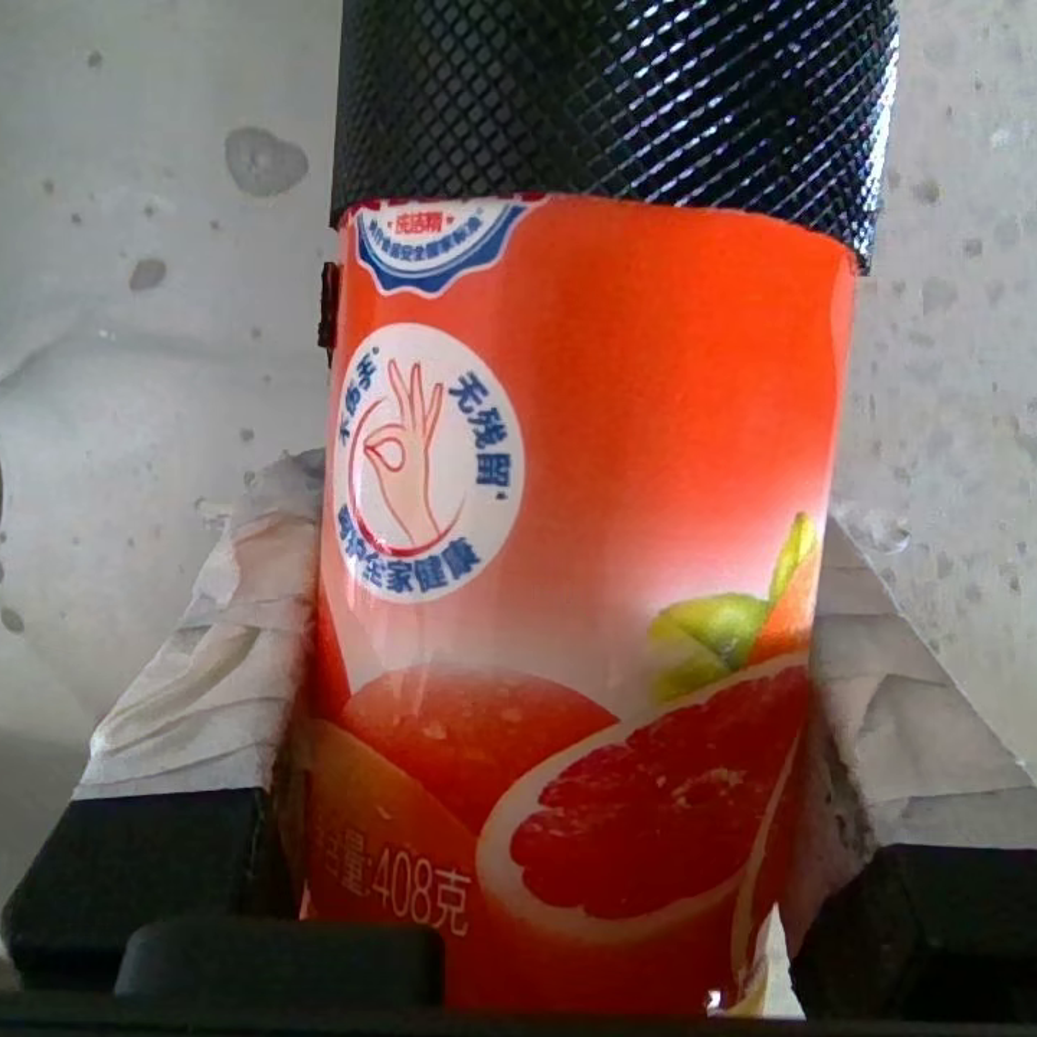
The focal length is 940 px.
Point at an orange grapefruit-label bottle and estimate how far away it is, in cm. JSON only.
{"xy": [595, 343], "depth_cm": 8.4}
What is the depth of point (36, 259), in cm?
38.2
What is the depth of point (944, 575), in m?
0.161
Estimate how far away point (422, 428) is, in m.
0.090
